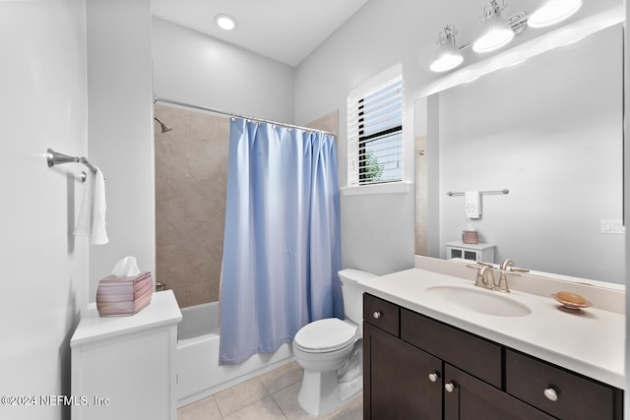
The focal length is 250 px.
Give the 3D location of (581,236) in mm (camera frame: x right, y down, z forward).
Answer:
(1072, 107, 1016)

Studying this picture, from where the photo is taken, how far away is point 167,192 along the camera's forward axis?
227 centimetres

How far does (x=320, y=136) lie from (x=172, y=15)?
158 cm

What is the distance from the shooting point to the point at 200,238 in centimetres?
242

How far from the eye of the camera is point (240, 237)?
1.81 metres

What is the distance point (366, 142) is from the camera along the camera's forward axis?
2137 mm

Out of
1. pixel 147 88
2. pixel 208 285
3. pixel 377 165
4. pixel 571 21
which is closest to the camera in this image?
pixel 571 21

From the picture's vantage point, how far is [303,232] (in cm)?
216

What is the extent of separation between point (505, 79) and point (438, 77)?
388 mm

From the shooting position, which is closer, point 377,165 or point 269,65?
point 377,165

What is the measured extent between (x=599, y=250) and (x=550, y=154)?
1.37 ft

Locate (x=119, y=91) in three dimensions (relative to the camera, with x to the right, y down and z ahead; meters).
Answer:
(-1.15, -0.69, 1.48)

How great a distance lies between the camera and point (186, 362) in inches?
64.5

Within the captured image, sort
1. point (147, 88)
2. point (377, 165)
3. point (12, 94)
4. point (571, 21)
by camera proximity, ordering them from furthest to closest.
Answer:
point (377, 165) > point (147, 88) > point (571, 21) > point (12, 94)

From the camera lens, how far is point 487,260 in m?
1.31

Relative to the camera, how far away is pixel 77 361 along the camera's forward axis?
95cm

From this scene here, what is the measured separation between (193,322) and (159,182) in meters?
1.31

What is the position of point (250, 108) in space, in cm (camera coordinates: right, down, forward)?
(-67, -106, 263)

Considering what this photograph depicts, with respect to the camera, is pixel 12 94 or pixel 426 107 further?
pixel 426 107

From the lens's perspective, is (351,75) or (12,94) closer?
(12,94)

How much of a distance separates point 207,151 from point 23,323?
2024 mm

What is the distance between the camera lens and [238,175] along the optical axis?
1.82 metres

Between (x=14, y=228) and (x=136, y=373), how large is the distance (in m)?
0.78
